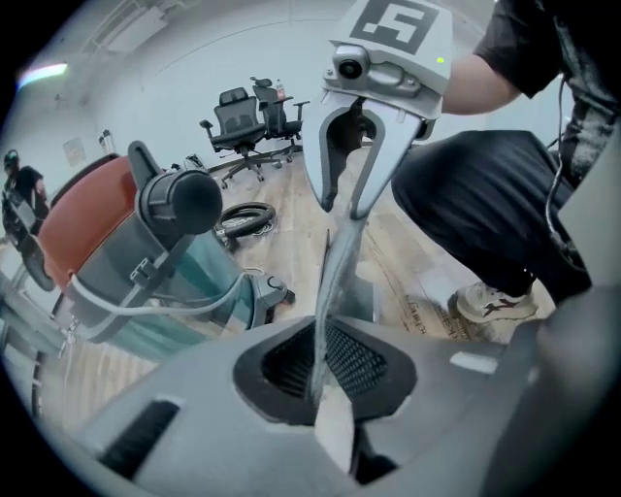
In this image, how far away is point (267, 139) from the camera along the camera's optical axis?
128.2 centimetres

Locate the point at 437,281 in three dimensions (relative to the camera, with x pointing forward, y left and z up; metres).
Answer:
(0.401, -0.408, -0.119)

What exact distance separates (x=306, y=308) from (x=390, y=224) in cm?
51.5

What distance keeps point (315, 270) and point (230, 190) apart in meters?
1.19

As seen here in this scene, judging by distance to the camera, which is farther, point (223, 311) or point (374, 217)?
point (374, 217)

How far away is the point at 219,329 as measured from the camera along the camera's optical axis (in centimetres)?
19.7

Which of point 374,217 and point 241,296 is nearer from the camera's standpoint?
point 241,296

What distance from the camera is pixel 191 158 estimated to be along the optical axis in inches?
66.29

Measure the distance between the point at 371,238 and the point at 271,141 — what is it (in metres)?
2.37

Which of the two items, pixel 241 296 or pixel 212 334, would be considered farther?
pixel 241 296

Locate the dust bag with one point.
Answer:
[340,261]

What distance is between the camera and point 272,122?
54.09 inches

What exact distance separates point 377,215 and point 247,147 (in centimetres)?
139.6

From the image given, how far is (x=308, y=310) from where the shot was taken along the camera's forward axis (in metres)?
0.39

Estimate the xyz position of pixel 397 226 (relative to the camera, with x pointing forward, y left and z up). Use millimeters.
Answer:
(613, -374, 85)

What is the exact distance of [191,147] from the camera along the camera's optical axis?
1.75m

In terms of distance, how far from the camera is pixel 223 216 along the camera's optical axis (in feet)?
2.25

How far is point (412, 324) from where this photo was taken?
0.32 metres
